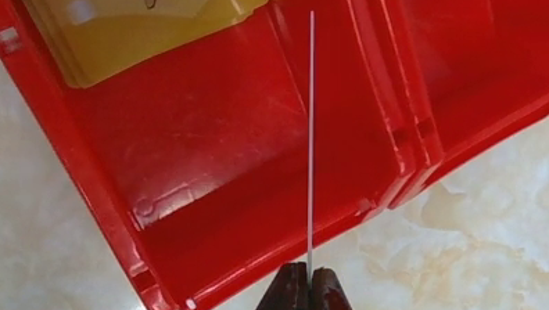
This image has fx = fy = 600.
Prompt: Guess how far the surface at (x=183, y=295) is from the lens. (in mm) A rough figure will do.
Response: Approx. 258 millimetres

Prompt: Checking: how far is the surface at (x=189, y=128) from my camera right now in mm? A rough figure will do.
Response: Approx. 284 millimetres

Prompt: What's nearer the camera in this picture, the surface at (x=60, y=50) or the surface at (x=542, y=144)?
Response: The surface at (x=60, y=50)

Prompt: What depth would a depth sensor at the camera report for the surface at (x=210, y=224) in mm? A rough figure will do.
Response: Approx. 292 millimetres

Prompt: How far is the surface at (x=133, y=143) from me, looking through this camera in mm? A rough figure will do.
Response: Approx. 276 millimetres

